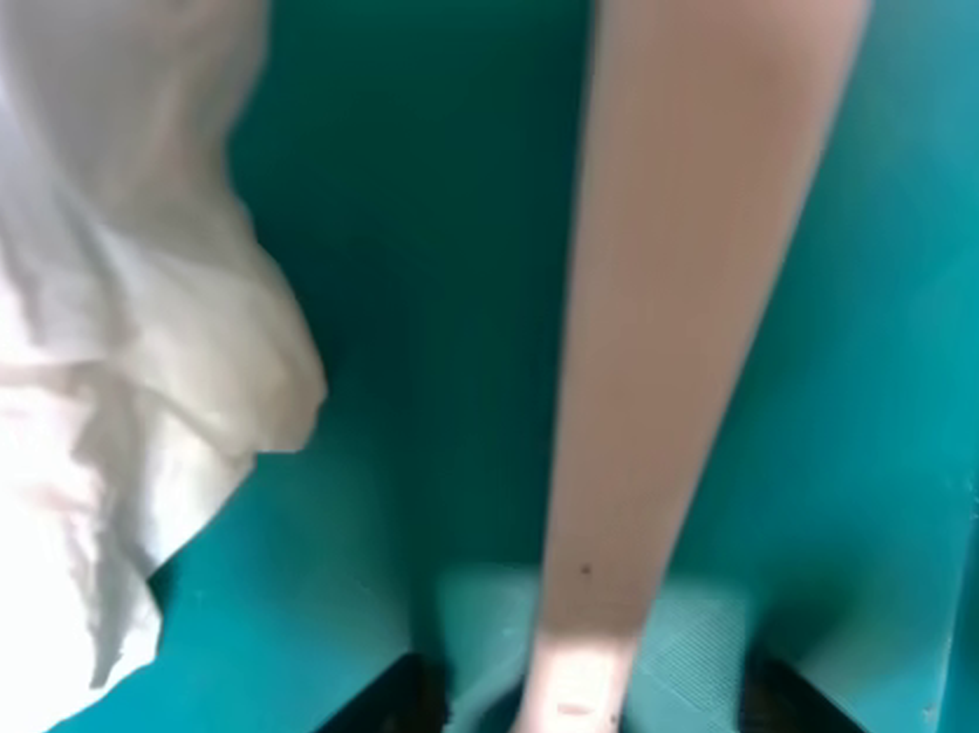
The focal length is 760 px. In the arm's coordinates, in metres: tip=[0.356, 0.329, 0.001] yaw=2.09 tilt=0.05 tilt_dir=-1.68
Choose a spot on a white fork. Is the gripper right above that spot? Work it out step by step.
White fork: pixel (722, 71)
Where the gripper would land: (586, 697)
Gap right in the image ≈ 0.012 m
Gap up in the image ≈ 0.071 m
Image right, in the arm's axes = (cos(yaw), sin(yaw)) = (cos(2.09), sin(2.09)) = (-0.496, 0.868)
Image up, in the arm's axes = (-sin(yaw), cos(yaw)) = (-0.868, -0.496)
Move = gap right · image right + gap up · image up = 0.012 · (-0.496, 0.868) + 0.071 · (-0.868, -0.496) = (-0.068, -0.025) m
New position = tip + move = (0.356, 0.329) + (-0.068, -0.025) = (0.288, 0.304) m
Length of the move = √((-0.068)² + (-0.025)²) = 0.072 m
Lined up (within 0.02 m)? 0.072 ≥ 0.02, so no
